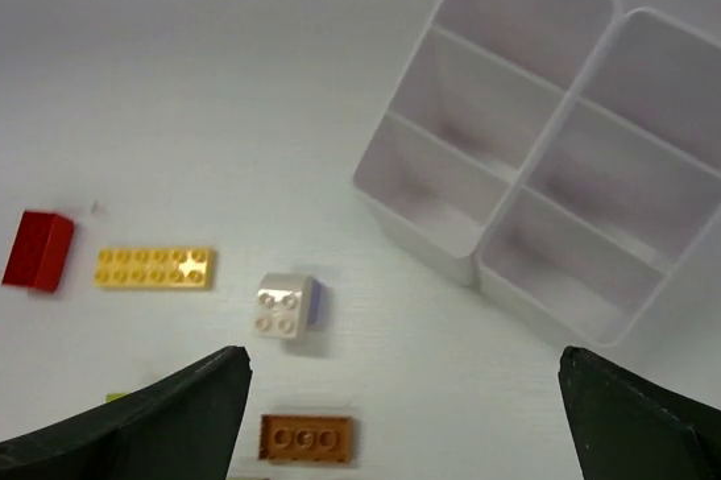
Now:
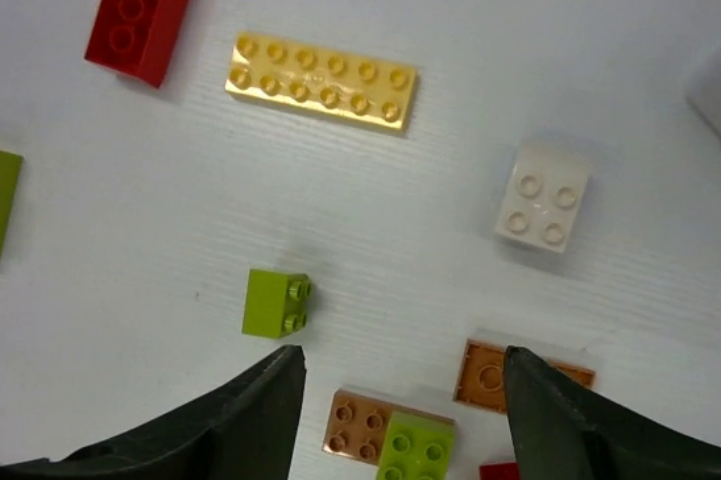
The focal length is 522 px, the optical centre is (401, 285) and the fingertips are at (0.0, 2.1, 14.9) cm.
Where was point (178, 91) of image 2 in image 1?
[67, 293]
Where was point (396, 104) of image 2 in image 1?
[198, 271]
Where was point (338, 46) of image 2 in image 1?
[159, 244]
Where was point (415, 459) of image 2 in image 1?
out of view
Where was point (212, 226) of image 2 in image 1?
[88, 373]
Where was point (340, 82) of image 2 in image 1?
[163, 265]
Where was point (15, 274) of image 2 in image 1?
out of view
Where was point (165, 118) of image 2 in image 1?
[58, 310]
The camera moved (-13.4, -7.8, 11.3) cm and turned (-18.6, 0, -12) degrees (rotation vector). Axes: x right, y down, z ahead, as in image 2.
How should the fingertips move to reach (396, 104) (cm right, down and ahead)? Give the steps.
In image 1: (198, 271)
Lens distortion: small
Without the rotation = (198, 271) rotated by (18.6, 0, 12) degrees = (209, 48)
Shift in x = 209 - 396 = -187 px
Pixels from centre = 209 - 401 = -192 px
Depth = (focal length · move right - pixels from centre · move ahead) / shift = (522 · (-13.4) - (-192) · 11.3) / (-187) = (-6994.8 - (-2169.6)) / (-187) = -4825.2 / (-187) = 25.8 cm
Right of the camera = (x - centre x) · depth / focal length = (396 - 401) · 25.8 / 522 = -0.2 cm
Down from the camera = (y - centre y) · depth / focal length = (104 - 285) · 25.8 / 522 = -8.9 cm
From the fingertips = (right, down, depth) - fingertips = (-0.2, -8.9, 25.8) - (0.0, 2.1, 14.9) = (-0.2, -11.0, 10.9) cm
Is that point where the fingertips would close? no
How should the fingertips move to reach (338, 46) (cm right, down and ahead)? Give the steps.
In image 1: (159, 244)
Lens distortion: small
Without the rotation = (159, 244) rotated by (18.6, 0, 12) degrees = (169, 7)
Shift in x = 169 - 338 = -169 px
Pixels from centre = 169 - 401 = -232 px
Depth = (focal length · move right - pixels from centre · move ahead) / shift = (522 · (-13.4) - (-232) · 11.3) / (-169) = (-6994.8 - (-2621.6)) / (-169) = -4373.2 / (-169) = 25.9 cm
Right of the camera = (x - centre x) · depth / focal length = (338 - 401) · 25.9 / 522 = -3.1 cm
Down from the camera = (y - centre y) · depth / focal length = (46 - 285) · 25.9 / 522 = -11.9 cm
From the fingertips = (right, down, depth) - fingertips = (-3.1, -11.9, 25.9) - (0.0, 2.1, 14.9) = (-3.1, -14.0, 11.0) cm
Is that point where the fingertips would close? no
